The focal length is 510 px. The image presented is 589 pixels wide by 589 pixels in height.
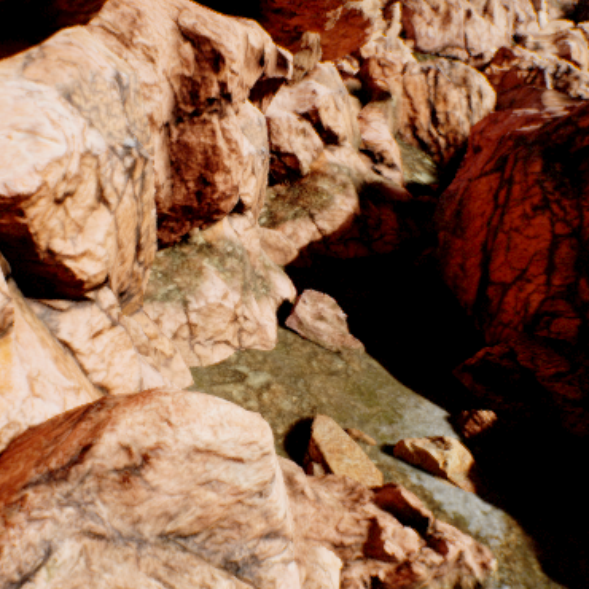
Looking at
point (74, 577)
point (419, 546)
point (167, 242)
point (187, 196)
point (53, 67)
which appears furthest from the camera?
point (167, 242)

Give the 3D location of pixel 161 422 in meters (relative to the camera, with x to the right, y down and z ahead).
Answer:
(-1.89, 1.80, 7.01)

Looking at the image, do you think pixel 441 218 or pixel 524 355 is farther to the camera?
pixel 441 218

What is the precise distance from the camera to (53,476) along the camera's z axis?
672 cm

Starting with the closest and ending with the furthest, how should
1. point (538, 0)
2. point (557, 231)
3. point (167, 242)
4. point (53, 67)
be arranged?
point (53, 67) < point (167, 242) < point (557, 231) < point (538, 0)

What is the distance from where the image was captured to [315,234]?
2900 cm

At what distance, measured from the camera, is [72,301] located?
415 inches

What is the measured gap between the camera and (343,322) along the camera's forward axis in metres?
22.3

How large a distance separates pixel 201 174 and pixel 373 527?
1198 centimetres

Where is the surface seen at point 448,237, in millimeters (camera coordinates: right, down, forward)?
(8235, -3106, 28803)

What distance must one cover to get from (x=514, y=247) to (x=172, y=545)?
66.1 feet

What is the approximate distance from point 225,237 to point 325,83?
18672 mm

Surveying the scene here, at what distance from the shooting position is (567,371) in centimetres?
1939

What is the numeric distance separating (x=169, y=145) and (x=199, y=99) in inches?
74.3

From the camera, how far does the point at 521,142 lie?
84.7ft

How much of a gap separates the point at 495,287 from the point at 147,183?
17.2 meters

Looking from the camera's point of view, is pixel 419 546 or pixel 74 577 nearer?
pixel 74 577

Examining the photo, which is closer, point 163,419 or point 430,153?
point 163,419

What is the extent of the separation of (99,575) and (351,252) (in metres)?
24.5

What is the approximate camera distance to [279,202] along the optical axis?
3040 centimetres

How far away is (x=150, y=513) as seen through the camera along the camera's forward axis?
22.8 ft

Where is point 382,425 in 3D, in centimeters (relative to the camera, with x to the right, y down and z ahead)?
(293, 448, 1775)

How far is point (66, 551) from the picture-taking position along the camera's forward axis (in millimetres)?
6162
